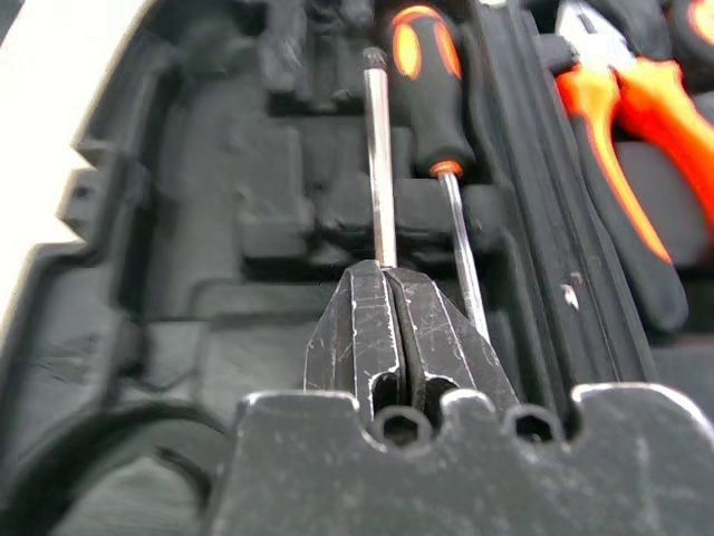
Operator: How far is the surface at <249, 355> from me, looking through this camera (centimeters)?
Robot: 11.8 centimeters.
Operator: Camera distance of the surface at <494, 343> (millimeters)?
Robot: 120 millimeters.
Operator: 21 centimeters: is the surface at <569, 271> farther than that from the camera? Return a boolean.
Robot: False
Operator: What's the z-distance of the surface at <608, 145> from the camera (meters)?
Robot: 0.142 meters.
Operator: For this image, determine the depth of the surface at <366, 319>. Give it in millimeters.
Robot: 71 millimeters.
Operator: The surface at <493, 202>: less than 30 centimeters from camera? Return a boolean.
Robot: True
